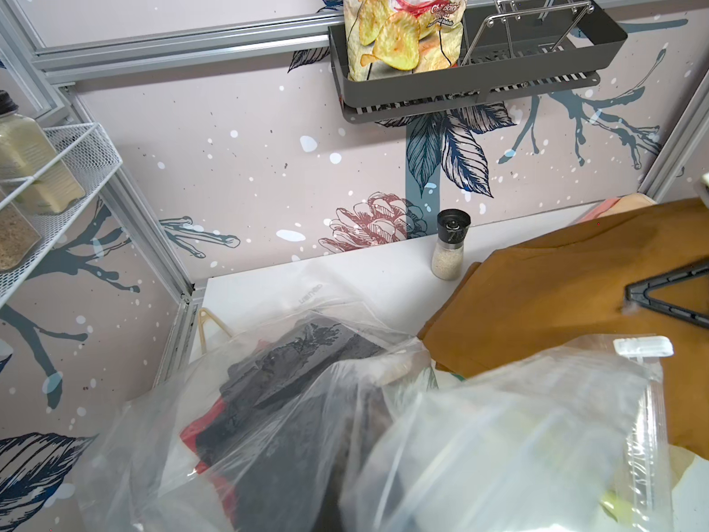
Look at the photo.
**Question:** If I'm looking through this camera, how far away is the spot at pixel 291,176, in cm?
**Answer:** Approx. 62.7 cm

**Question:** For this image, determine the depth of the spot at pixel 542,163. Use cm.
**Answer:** Approx. 72.0 cm

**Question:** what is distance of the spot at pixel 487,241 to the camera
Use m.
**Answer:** Approx. 0.703 m

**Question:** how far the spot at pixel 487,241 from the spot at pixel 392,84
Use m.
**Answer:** Approx. 0.447 m

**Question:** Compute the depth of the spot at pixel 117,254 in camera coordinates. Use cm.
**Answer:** Approx. 55.4 cm

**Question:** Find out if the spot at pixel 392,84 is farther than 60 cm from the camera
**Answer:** No

